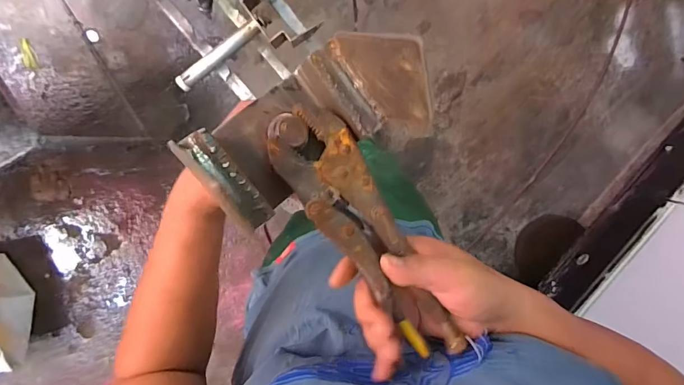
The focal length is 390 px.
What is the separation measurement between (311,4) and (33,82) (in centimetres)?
100.7

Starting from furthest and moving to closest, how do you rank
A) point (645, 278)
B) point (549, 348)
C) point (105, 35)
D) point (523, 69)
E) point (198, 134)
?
1. point (523, 69)
2. point (105, 35)
3. point (645, 278)
4. point (549, 348)
5. point (198, 134)

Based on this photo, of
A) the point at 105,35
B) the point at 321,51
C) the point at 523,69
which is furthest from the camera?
the point at 523,69

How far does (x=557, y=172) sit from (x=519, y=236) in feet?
0.945

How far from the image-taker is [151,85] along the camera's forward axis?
1.493m

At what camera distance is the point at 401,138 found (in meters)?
1.472

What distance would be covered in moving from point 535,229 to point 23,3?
198.6cm

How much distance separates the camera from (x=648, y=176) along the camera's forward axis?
127.2cm

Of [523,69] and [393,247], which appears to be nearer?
[393,247]

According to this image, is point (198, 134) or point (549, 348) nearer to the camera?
point (198, 134)

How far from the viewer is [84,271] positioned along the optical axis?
1.453 m

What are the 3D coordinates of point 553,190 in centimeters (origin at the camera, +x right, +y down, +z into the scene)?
(83.0, -0.8, 152.8)

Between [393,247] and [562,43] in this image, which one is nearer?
[393,247]

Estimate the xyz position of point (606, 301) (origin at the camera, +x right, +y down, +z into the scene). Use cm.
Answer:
(71.0, 29.2, 104.7)

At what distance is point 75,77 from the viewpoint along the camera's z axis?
1.351 meters

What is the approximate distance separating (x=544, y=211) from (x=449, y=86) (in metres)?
0.621

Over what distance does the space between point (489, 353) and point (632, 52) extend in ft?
5.698

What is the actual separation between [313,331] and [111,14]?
144.0 centimetres

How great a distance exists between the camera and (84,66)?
1350mm

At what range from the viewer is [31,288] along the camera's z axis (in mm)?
1403

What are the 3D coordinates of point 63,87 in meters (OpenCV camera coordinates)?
(-0.973, -0.366, 1.362)

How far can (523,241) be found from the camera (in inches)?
60.18

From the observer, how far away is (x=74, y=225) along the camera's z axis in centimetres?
140.0
